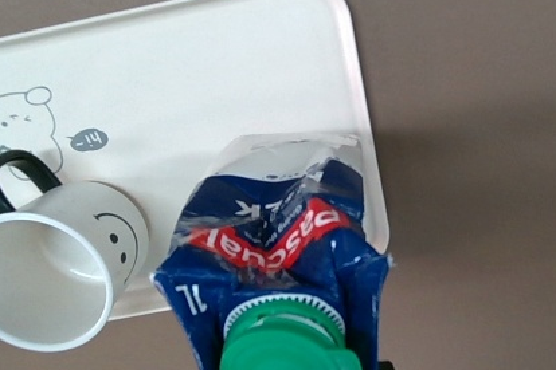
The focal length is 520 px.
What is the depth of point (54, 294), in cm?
37.5
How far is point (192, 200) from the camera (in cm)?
16.7
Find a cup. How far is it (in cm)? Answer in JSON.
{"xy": [44, 268], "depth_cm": 38.8}
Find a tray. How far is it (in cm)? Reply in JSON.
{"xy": [128, 98], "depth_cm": 36.6}
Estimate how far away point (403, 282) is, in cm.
41.9
